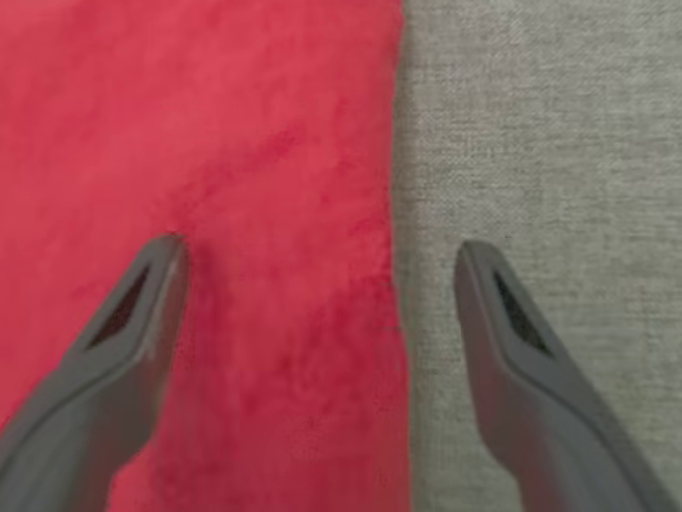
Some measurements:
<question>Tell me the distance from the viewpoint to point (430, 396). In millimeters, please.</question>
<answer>From the viewpoint of this photo, point (430, 396) is 124 millimeters away.</answer>
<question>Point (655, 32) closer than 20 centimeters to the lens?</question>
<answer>yes</answer>
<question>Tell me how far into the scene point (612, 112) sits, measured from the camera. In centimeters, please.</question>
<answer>From where the picture was taken, point (612, 112) is about 12.7 centimeters away.</answer>
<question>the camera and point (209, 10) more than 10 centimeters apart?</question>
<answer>yes</answer>
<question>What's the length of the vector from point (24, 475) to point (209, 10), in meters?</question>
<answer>Straight-line distance, point (24, 475) to point (209, 10): 0.103 meters.</answer>
